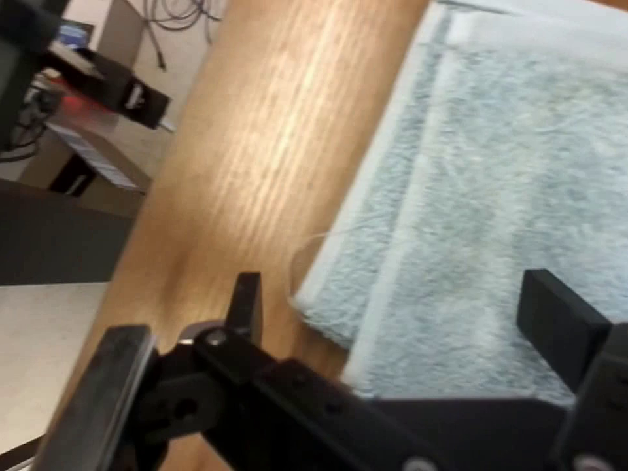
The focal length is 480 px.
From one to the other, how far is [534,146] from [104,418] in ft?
0.597

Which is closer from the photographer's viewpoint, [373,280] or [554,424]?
[554,424]

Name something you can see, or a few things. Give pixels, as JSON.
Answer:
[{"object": "thin pale thread", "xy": [291, 265]}]

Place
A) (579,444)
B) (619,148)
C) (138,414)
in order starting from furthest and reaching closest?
(619,148)
(138,414)
(579,444)

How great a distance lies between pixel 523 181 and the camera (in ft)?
0.640

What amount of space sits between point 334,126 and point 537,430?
0.504 feet

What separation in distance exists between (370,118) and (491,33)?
60 millimetres

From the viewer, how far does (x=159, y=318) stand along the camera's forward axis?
0.215 m

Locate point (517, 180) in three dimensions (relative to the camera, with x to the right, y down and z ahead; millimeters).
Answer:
(83, -22, 196)

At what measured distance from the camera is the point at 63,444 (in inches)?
3.20

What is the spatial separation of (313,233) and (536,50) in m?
0.119

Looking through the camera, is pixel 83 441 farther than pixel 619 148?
No

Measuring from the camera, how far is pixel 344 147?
0.211 metres

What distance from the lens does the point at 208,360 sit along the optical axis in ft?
0.345

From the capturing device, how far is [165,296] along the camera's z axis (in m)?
0.216

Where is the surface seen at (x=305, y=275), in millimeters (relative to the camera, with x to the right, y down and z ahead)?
(-4, 17, 208)

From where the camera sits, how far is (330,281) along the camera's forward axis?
0.664ft

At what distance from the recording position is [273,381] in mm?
90
